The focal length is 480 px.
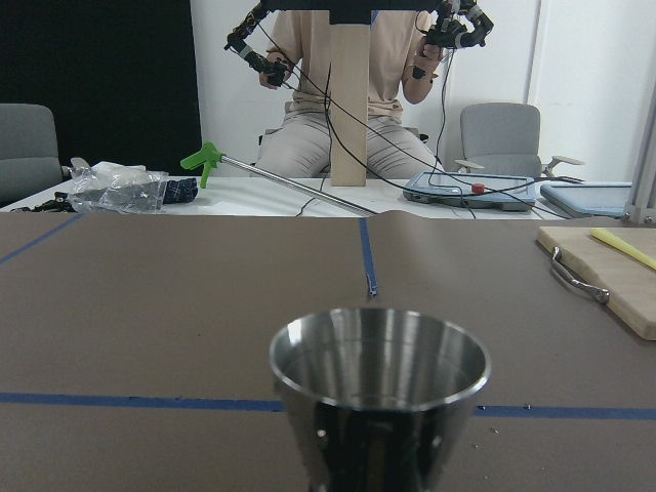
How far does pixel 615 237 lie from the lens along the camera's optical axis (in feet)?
1.745

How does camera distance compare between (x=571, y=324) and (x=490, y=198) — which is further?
(x=490, y=198)

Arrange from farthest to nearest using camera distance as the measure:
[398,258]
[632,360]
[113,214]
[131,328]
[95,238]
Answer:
[113,214] > [95,238] > [398,258] > [131,328] > [632,360]

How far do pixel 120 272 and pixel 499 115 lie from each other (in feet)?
7.360

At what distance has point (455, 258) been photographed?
53.7cm

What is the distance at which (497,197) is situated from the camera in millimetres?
1065

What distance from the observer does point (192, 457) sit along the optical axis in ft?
0.872

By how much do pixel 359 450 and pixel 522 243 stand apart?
46.0cm

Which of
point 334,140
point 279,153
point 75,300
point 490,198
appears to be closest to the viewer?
point 75,300

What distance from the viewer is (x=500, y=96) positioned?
2.475m

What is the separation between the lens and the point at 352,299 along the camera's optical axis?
1.454 ft

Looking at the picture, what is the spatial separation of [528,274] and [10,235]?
0.622 metres

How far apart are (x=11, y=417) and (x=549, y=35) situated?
271.4 centimetres

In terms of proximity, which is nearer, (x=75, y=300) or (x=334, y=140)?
(x=75, y=300)

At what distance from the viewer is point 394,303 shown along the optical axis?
0.437 metres

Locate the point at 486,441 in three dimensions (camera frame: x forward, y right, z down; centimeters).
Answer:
(27.9, 9.2, 11.3)

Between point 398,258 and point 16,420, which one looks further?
point 398,258

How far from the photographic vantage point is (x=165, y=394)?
0.317m

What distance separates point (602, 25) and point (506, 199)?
1.908 m

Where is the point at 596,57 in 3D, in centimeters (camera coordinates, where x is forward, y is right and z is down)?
(241.4, 136.0, -97.1)

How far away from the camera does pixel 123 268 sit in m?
0.509

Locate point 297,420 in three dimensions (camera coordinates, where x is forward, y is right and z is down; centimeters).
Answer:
(21.5, -1.4, 7.7)

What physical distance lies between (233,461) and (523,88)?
2616mm
